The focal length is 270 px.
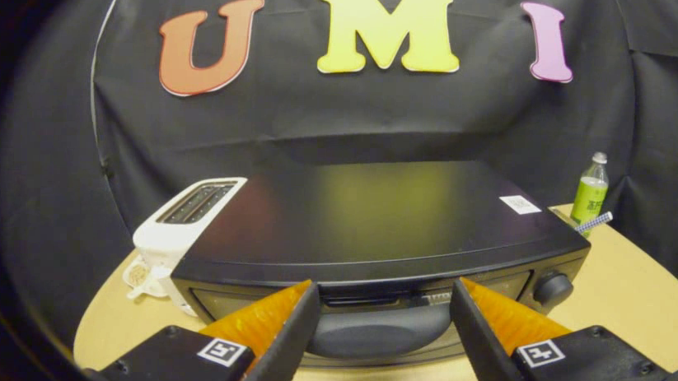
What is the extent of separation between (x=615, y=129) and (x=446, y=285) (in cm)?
98.2

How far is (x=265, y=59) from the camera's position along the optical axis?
0.570 m

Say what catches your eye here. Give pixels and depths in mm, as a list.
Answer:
- toaster oven [383, 230]: 201 mm

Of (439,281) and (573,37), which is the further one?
(573,37)

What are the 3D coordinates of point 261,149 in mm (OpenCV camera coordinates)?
(-193, -114, 641)

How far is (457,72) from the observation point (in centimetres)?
55.7

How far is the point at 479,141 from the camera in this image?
0.608m

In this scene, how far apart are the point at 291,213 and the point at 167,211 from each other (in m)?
0.231

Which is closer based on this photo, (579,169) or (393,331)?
(393,331)

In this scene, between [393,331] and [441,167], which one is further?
[441,167]

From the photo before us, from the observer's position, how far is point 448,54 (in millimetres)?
546

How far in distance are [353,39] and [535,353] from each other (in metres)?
0.694

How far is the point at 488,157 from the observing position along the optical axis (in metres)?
0.622

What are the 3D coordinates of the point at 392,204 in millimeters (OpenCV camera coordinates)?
(48, 15, 241)

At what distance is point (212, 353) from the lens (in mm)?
66

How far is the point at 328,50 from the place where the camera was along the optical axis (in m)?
0.566

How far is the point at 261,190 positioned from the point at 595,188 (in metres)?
0.540

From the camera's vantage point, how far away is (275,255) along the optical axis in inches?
7.10
